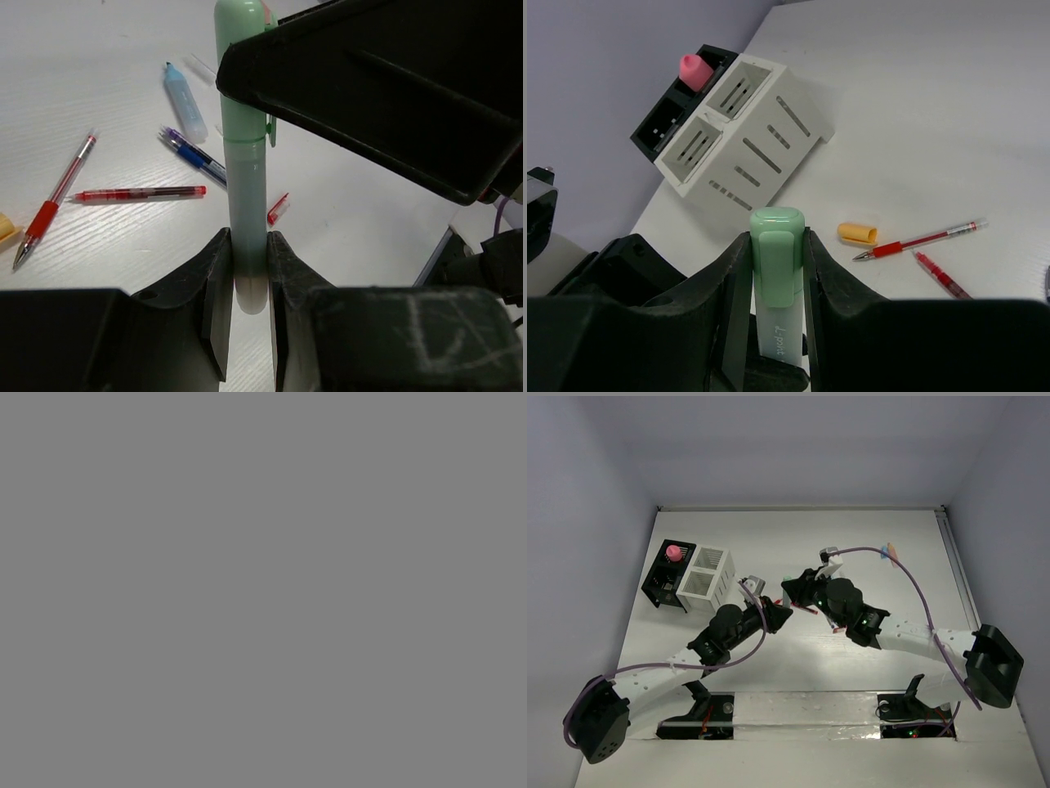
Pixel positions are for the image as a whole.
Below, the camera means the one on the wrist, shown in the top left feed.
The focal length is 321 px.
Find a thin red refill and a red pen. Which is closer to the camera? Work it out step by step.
Thin red refill: at (139, 194), depth ≈ 28.8 cm
Red pen: at (54, 204), depth ≈ 24.7 cm
Comparison: 24.7 < 28.8
Closer: red pen
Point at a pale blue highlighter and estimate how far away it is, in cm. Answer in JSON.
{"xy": [185, 102], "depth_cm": 35.0}
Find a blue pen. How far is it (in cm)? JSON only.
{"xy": [194, 155], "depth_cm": 33.3}
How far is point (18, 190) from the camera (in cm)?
24.5
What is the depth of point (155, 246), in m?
0.281
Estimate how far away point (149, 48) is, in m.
0.372
